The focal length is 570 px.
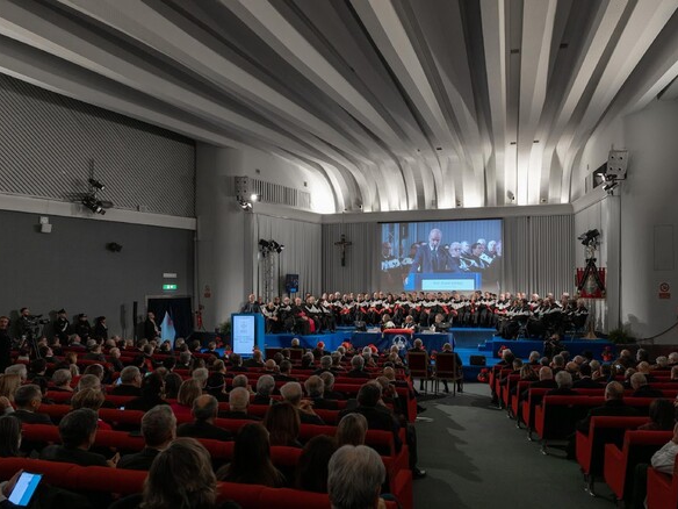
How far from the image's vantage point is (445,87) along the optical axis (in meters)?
12.7

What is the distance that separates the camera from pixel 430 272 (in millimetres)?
21005

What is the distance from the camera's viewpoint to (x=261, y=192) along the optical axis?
18907 millimetres

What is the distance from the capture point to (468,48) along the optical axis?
11242 millimetres

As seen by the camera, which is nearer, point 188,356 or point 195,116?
point 188,356

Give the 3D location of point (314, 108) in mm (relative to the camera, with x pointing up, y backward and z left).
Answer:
(3693, -14473, 633)

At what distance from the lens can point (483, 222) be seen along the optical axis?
20.6 meters

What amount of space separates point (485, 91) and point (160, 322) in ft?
34.8

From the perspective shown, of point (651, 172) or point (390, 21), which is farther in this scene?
point (651, 172)

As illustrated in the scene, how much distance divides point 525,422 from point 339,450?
597 cm

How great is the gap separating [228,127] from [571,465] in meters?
12.1

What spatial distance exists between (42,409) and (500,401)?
685 cm

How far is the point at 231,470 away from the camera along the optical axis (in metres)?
2.65

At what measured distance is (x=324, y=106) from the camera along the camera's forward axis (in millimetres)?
14412

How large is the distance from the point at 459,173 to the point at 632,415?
52.6ft

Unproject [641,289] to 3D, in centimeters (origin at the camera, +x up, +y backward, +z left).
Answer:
(-81, -1317, -695)

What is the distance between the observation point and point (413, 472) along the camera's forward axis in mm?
5419

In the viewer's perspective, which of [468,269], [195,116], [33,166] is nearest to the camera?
[33,166]

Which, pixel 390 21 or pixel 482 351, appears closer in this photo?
pixel 390 21

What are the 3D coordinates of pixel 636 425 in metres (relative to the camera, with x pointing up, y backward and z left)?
(-1.44, -4.82, -2.51)

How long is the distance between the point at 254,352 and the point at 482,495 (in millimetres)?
4848

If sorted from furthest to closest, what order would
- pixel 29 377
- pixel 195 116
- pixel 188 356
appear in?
pixel 195 116, pixel 188 356, pixel 29 377

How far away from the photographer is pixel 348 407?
4899mm
